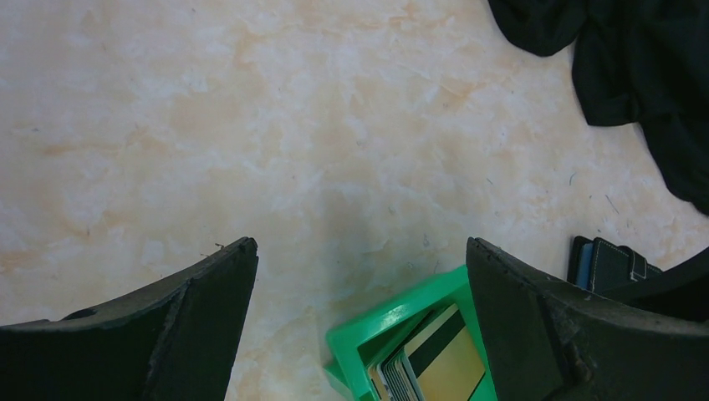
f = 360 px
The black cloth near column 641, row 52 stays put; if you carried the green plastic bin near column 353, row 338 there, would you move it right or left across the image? right
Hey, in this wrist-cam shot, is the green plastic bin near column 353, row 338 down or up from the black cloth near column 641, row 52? down
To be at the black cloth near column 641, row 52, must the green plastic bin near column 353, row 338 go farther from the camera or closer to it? farther
